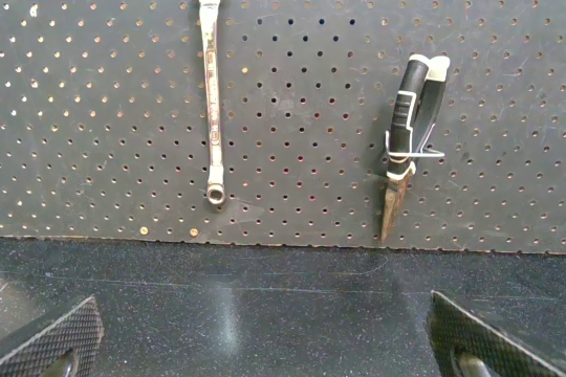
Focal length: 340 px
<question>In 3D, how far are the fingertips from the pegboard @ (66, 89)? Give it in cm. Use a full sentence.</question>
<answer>From the fingertips, the distance to the pegboard @ (66, 89) comes to 30.8 cm.</answer>
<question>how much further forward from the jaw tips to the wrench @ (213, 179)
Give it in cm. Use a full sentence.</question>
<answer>Measured along the approach axis, the fingertips are short of the wrench @ (213, 179) by 22.0 cm.</answer>
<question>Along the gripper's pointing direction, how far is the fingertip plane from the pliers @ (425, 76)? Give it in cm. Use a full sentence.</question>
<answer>The fingertips would draw even with the pliers @ (425, 76) after a forward move of 22.1 cm.</answer>
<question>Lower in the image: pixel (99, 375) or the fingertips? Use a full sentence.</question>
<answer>Pixel (99, 375) is lower in the image.</answer>
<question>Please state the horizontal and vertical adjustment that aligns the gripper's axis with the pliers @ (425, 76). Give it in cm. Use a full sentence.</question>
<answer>To center the pliers @ (425, 76) on the tool axis, the gripper moves 12.2 cm right and 3.4 cm up.</answer>
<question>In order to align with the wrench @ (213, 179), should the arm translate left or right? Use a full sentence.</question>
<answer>The lateral correction needed for the wrench @ (213, 179) is to the left.</answer>
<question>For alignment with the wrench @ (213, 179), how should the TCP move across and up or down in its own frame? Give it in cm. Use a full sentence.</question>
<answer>In the gripper's frame, pointing the fingers straight at the wrench @ (213, 179) calls for a shift of 5.5 cm left and 6.2 cm down.</answer>
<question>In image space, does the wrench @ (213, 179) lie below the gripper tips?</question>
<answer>No.</answer>
